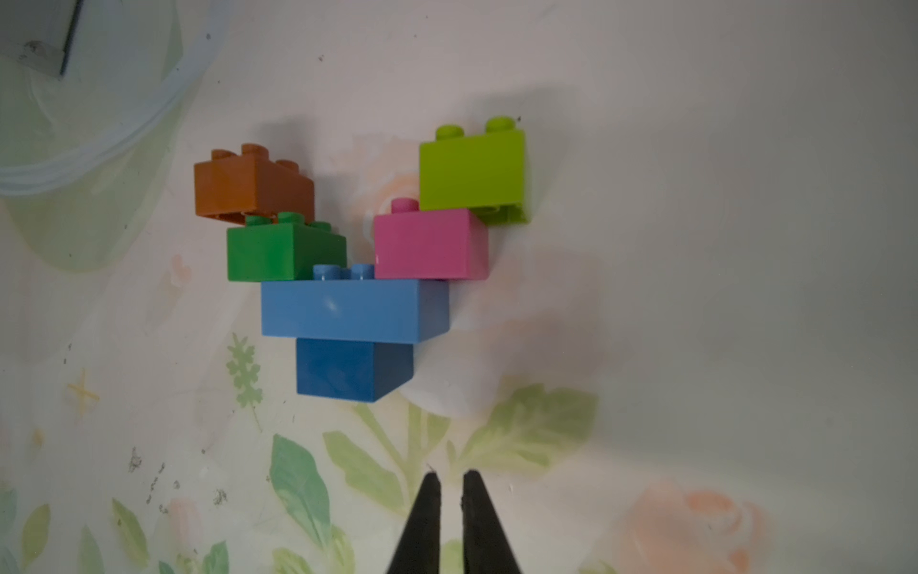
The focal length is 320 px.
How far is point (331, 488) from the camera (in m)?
0.159
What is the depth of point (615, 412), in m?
0.119
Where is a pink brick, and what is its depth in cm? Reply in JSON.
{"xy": [428, 244], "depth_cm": 10.5}
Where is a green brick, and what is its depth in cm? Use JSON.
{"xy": [272, 252], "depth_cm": 12.2}
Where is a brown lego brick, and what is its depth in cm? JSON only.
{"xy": [246, 184], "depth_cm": 12.4}
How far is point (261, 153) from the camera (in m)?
0.130
